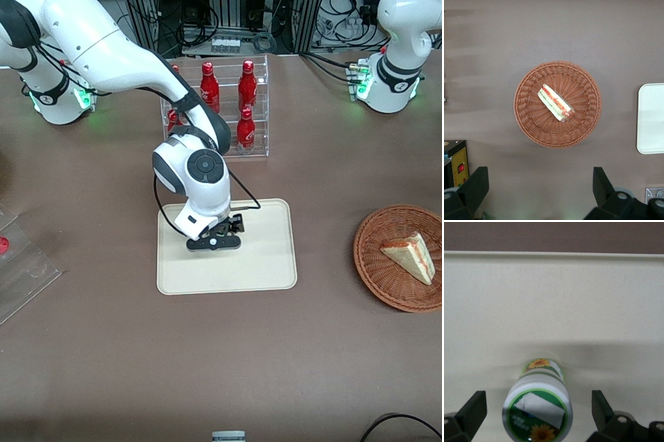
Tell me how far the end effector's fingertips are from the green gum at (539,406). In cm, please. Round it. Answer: 2
